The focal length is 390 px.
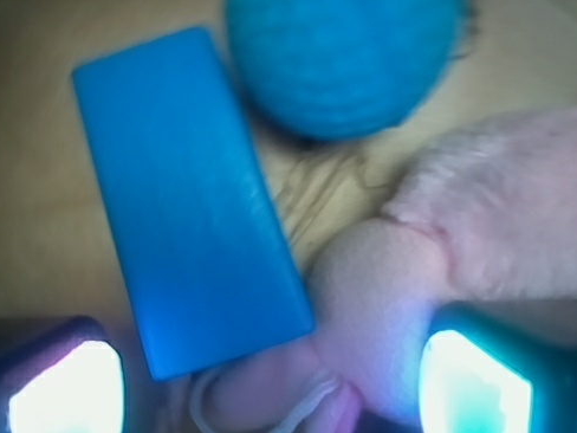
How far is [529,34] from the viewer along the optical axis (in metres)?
0.103

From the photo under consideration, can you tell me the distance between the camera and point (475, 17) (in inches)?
4.01

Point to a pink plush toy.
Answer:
(461,233)

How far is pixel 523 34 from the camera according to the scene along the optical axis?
0.103 meters

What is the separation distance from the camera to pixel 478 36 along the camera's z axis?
0.102 metres

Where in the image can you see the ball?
(343,21)

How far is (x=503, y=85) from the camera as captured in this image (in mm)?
102

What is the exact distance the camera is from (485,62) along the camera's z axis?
10.2 cm

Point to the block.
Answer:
(188, 217)
